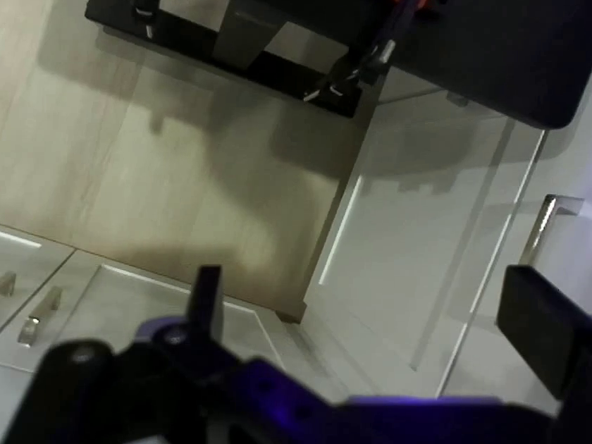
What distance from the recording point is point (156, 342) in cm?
11.1

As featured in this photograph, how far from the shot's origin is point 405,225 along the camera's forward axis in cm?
85.9

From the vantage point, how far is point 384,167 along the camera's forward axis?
1.021 meters

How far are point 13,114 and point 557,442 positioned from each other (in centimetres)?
125.0

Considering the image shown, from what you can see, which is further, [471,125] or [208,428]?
[471,125]

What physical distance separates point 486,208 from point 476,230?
0.100 feet

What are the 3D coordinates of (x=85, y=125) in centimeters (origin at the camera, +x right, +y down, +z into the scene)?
(-47.5, -21.7, 114.1)

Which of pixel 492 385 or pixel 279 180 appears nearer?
pixel 492 385

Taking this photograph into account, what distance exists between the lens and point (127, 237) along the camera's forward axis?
3.895ft

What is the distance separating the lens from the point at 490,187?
672 mm

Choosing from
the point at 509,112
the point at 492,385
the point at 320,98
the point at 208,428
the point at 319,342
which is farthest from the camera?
the point at 320,98

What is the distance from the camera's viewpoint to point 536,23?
48.0cm

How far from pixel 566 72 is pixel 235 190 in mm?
839

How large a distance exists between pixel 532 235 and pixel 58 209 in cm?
98.8

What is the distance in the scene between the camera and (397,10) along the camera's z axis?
0.418 m

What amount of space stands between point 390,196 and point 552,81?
0.475 metres

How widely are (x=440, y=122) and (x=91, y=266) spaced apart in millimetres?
682

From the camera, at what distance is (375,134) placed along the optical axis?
113.0cm

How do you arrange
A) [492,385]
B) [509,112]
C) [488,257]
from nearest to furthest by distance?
1. [509,112]
2. [492,385]
3. [488,257]

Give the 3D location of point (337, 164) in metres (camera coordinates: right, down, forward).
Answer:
(0.101, -0.140, 1.274)

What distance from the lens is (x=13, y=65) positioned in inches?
43.02

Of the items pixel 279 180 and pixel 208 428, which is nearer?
pixel 208 428

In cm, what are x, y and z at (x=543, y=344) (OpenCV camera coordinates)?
(6.4, 3.2, 14.0)
